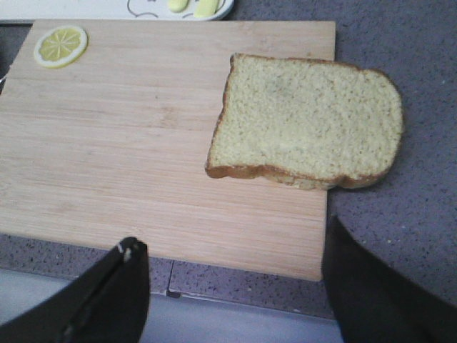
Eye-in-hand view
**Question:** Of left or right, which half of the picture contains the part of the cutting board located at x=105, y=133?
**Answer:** left

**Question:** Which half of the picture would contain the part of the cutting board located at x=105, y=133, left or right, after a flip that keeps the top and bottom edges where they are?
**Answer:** right

